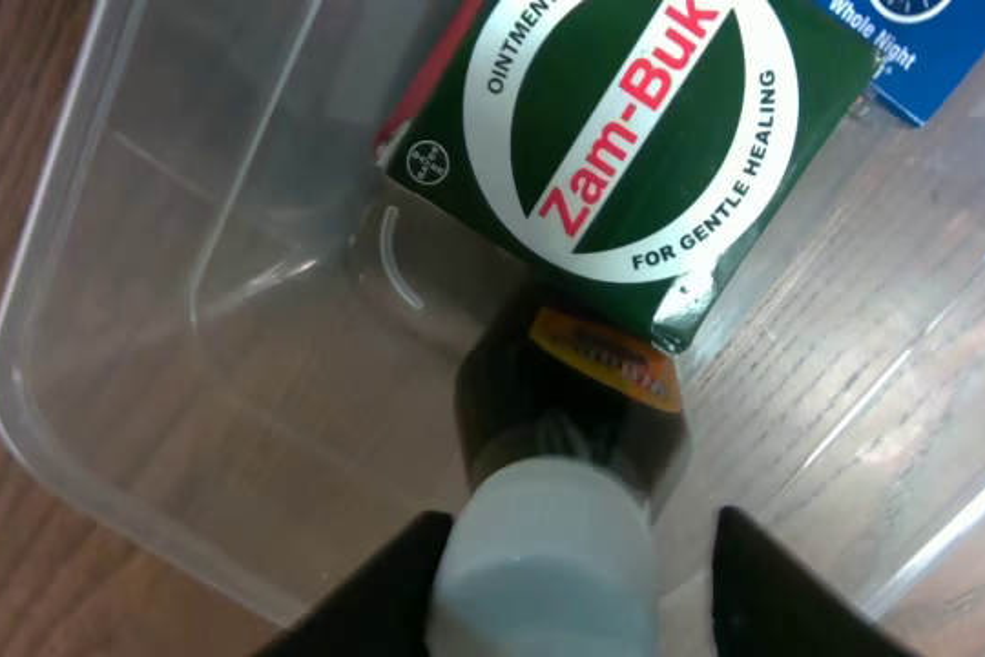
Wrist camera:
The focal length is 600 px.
Q: Work out how far the gripper fingertips are from the bottle. In inches, please.
A: ~0.7 inches.
